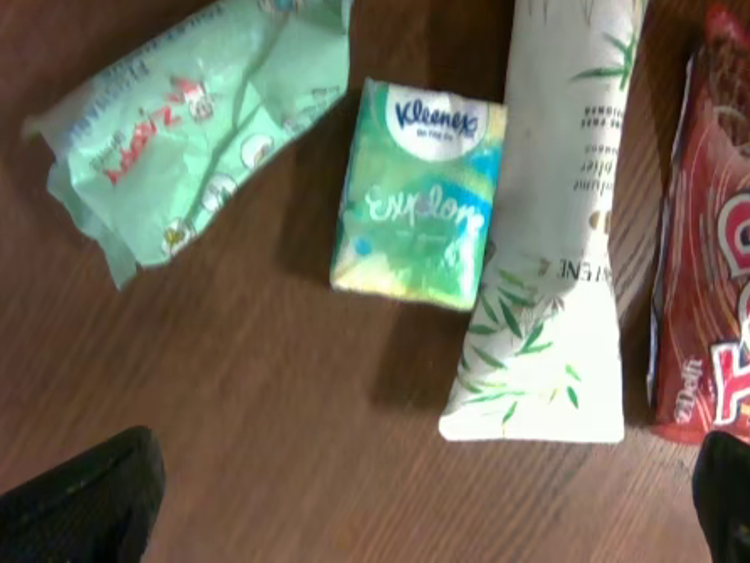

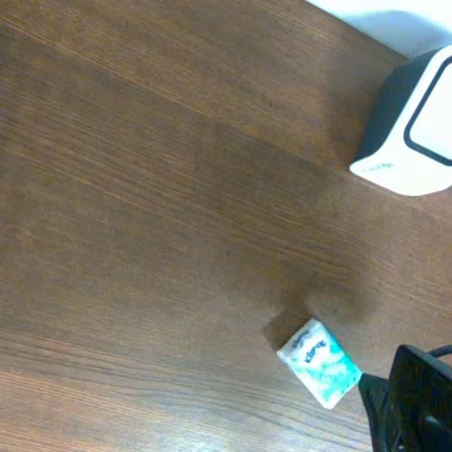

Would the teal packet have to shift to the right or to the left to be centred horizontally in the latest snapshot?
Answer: left
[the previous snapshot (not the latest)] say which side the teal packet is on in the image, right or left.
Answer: left
